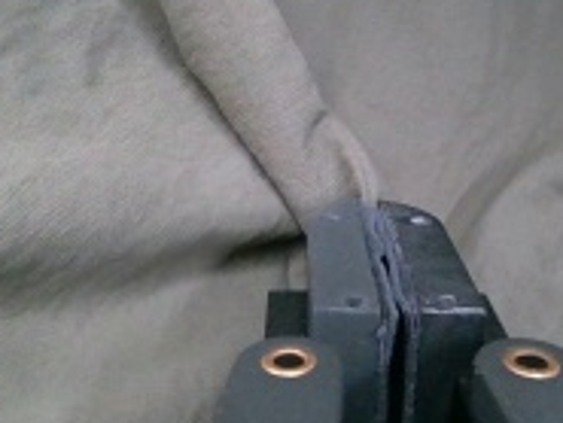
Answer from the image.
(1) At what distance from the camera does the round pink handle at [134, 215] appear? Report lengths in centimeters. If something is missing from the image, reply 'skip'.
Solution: skip
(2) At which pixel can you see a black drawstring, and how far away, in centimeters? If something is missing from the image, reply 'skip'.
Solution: skip
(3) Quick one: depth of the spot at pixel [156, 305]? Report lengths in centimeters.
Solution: 11.4 cm
